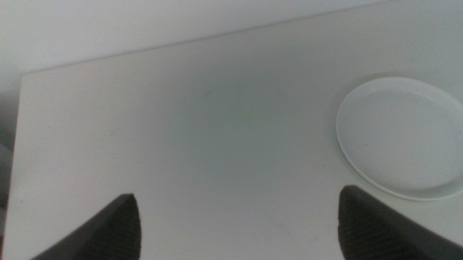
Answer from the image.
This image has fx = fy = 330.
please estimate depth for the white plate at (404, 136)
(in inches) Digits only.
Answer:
18.1
